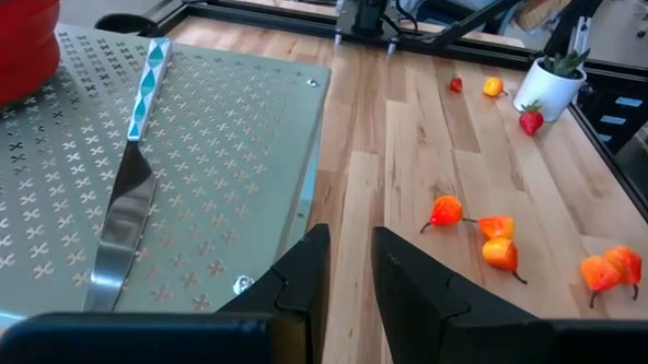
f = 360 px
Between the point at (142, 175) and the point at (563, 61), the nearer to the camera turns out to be the point at (142, 175).
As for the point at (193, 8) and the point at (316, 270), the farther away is the point at (193, 8).
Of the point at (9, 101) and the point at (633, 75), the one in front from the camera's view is the point at (9, 101).
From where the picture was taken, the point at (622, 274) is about 338 millimeters away.
